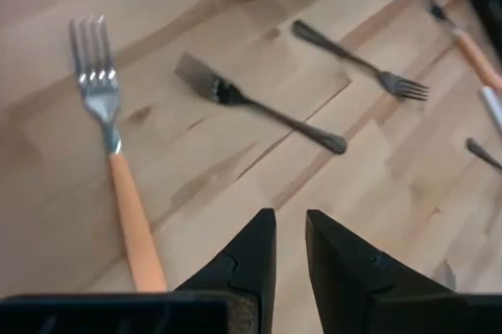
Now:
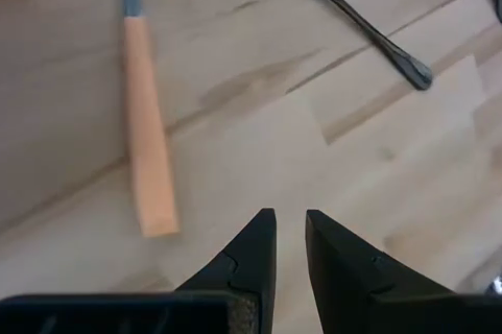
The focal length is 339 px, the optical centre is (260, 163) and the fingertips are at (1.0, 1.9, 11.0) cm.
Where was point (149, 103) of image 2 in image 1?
[135, 208]
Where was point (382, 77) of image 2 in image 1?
[307, 151]
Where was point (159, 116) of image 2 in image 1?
[144, 215]
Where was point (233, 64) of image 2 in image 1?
[192, 167]
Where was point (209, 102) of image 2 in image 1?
[179, 199]
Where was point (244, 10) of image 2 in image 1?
[193, 129]
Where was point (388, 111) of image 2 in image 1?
[318, 175]
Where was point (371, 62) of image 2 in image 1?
[296, 142]
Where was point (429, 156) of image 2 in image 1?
[360, 202]
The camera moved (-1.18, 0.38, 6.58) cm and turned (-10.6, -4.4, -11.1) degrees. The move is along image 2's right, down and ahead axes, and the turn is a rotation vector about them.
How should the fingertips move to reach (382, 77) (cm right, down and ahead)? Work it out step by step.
Match in image 1: (307, 151)
Lens distortion: small
With the camera's turn undone = (307, 151) rotated by (10.6, 4.4, 11.1) degrees = (343, 99)
Shift in x = 343 - 382 = -39 px
Pixels from centre = 343 - 260 = 83 px
Depth = (focal length · move right - pixels from centre · move ahead) / shift = (339 · (-1.18) - 83 · 6.58) / (-39) = (-400.02 - 546.14) / (-39) = -946.16 / (-39) = 24.3 cm
Right of the camera = (x - centre x) · depth / focal length = (382 - 260) · 24.3 / 339 = 8.7 cm
Down from the camera = (y - centre y) · depth / focal length = (77 - 163) · 24.3 / 339 = -6.2 cm
Offset = (right, down, depth) - fingertips = (8.7, -6.2, 24.3) - (1.0, 1.9, 11.0) = (7.7, -8.1, 13.3) cm
Between the fingers? no
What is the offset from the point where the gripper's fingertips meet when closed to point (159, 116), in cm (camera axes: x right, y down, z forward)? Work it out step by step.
Match in image 1: (144, 215)
Lens distortion: small, but the shift is too small to rely on once the turn is undone
Depth by eye ≈ 17.8 cm
Right of the camera = (x - centre x) · depth / focal length = (159 - 260) · 17.8 / 339 = -5.3 cm
Down from the camera = (y - centre y) · depth / focal length = (116 - 163) · 17.8 / 339 = -2.5 cm
Offset = (right, down, depth) - fingertips = (-5.3, -2.5, 17.8) - (1.0, 1.9, 11.0) = (-6.3, -4.4, 6.8) cm
Between the fingers? no
